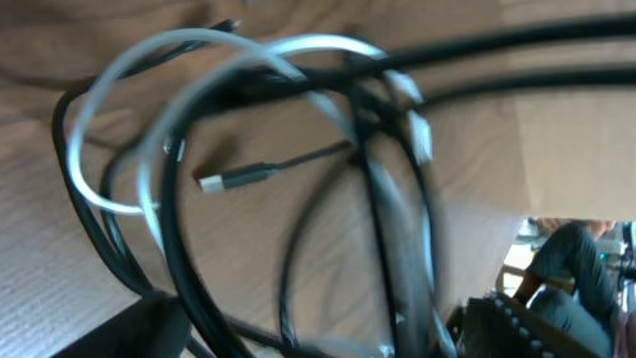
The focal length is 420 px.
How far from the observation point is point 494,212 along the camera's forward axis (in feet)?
2.161

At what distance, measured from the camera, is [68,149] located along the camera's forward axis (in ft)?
0.665

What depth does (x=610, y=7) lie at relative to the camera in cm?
59.3

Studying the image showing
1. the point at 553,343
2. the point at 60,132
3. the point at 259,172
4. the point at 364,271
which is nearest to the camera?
the point at 553,343

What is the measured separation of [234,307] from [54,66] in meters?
0.175

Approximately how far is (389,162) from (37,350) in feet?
1.031

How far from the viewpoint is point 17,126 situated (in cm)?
18.8

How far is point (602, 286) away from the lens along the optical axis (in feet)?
5.437

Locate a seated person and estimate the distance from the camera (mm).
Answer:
(584, 284), 1684 mm

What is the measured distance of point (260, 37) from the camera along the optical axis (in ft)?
0.957

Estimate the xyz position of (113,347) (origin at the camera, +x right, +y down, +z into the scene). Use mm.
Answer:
(-34, 28, 72)

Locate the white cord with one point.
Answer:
(100,81)

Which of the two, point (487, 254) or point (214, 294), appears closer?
point (214, 294)

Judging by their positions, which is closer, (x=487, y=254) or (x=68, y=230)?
(x=68, y=230)

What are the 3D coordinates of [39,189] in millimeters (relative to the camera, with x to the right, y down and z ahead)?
(-128, 5, 194)

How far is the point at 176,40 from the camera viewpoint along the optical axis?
24.4 centimetres

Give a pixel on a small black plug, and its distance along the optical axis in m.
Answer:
[214,179], 0.265 m

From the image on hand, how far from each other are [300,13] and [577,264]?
1865 millimetres

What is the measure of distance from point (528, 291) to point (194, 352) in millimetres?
1947

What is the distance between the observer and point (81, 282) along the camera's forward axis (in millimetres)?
209
